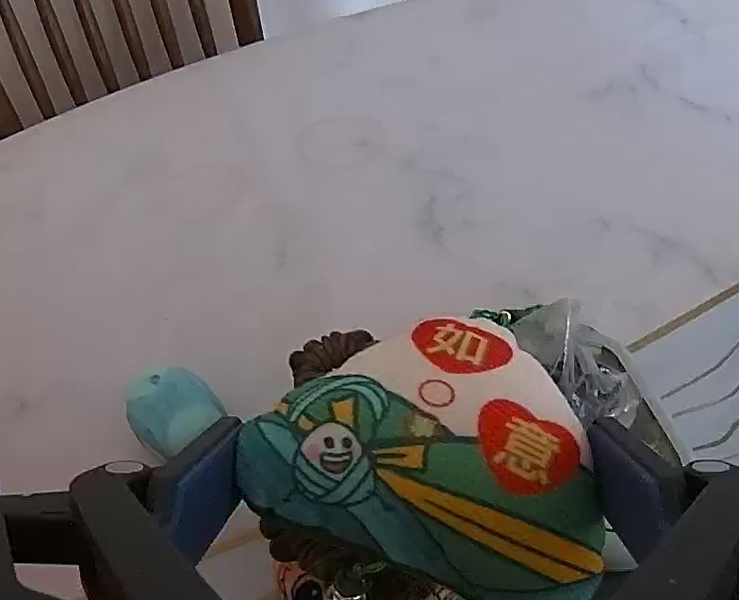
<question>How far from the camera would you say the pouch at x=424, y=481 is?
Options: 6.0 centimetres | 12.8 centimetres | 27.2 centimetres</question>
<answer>12.8 centimetres</answer>
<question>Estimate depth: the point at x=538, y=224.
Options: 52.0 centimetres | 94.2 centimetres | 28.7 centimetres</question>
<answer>28.7 centimetres</answer>
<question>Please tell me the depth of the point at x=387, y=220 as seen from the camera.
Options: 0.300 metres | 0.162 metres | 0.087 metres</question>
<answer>0.300 metres</answer>
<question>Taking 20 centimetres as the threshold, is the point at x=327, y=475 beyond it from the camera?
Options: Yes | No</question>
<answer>No</answer>
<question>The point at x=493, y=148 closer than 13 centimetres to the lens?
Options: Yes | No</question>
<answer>No</answer>
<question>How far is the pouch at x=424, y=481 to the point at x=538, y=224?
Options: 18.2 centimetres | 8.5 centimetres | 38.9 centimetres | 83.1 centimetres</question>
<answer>18.2 centimetres</answer>
